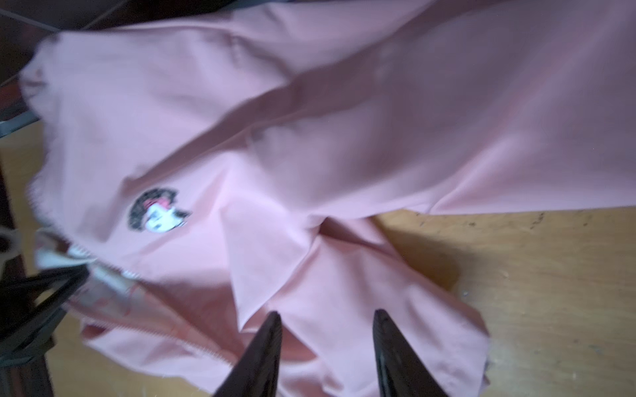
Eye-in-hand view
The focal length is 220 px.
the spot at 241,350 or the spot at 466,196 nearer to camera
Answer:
The spot at 466,196.
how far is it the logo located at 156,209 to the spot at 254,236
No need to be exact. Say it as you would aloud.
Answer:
Eight centimetres.
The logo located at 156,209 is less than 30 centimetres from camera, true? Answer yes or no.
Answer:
Yes.
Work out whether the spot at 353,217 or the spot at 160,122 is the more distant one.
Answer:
The spot at 160,122.
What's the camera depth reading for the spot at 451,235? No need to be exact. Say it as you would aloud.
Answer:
Seventeen centimetres.
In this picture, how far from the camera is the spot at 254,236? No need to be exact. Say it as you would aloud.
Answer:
Seventeen centimetres.
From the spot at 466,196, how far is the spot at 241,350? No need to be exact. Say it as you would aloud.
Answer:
Twenty-four centimetres.
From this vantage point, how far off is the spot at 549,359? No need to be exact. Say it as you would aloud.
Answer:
Sixteen centimetres.
